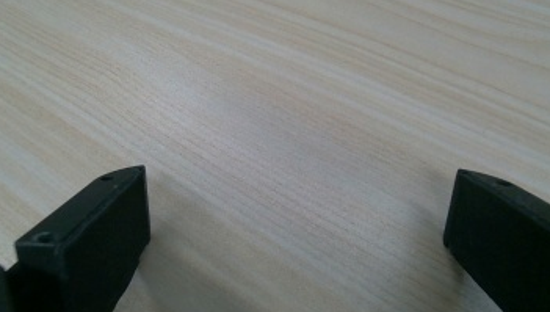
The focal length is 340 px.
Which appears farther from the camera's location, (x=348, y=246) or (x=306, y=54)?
(x=306, y=54)

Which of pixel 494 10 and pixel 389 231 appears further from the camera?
pixel 494 10

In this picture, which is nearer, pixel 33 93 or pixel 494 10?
pixel 33 93

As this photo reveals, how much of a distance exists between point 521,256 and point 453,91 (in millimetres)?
75

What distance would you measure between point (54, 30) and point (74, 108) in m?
0.044

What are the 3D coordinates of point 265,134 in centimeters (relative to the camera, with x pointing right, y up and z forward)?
(-0.3, 0.8, 11.7)

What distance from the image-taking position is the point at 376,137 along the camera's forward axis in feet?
0.387

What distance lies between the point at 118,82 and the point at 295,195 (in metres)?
0.079

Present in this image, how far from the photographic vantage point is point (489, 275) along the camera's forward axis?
3.01 inches

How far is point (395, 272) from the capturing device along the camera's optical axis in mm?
97

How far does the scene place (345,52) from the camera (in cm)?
13.6

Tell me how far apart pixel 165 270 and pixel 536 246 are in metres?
0.087

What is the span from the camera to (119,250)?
6.5 centimetres

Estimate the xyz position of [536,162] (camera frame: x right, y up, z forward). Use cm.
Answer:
(8.6, -0.2, 11.4)

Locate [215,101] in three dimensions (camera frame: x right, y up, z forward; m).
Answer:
(-0.022, 0.020, 0.123)

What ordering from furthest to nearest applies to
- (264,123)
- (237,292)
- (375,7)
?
(375,7), (264,123), (237,292)

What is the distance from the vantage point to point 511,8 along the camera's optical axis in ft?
0.488

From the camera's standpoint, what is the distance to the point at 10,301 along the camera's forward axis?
0.043m

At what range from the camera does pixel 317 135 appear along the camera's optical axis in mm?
117

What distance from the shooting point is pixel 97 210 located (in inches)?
2.33

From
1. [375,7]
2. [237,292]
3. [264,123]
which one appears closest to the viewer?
[237,292]
